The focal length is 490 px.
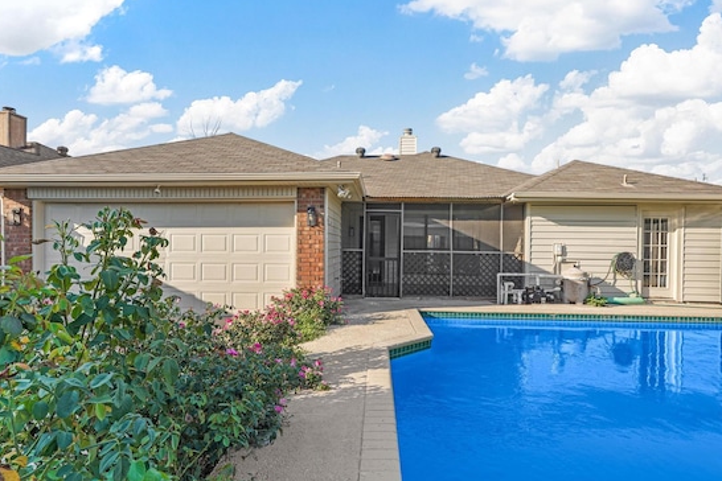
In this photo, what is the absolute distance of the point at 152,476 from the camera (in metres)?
1.21

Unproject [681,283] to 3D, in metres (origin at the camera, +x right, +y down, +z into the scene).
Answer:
(7.50, 1.01, 11.49)

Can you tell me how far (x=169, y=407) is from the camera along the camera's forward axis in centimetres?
246

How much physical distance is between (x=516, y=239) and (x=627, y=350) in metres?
4.71

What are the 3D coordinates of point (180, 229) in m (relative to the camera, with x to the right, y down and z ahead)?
(-3.28, -0.20, 8.96)

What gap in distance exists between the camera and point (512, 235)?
1223cm

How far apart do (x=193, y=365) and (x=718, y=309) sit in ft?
37.3

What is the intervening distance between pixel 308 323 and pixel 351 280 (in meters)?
4.90

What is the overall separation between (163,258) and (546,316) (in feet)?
24.2

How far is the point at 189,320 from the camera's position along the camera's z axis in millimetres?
3322

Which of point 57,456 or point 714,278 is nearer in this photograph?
point 57,456

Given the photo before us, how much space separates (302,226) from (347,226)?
150 inches

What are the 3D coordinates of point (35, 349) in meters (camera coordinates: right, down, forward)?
(-1.08, 0.36, 1.63)

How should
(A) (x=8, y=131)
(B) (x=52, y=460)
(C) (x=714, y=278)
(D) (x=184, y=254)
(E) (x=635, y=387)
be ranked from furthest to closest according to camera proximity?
(A) (x=8, y=131) → (C) (x=714, y=278) → (D) (x=184, y=254) → (E) (x=635, y=387) → (B) (x=52, y=460)

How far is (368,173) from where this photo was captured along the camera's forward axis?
1432 cm

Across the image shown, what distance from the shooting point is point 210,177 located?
831cm

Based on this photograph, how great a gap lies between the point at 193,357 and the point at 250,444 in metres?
0.68

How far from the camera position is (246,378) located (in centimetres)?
312

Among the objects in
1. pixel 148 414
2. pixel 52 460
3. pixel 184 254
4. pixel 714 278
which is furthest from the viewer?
pixel 714 278

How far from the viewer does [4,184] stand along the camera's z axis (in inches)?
346

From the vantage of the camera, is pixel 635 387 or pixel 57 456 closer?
pixel 57 456

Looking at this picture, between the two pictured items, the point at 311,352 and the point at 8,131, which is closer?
the point at 311,352

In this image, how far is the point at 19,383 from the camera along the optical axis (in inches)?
50.1
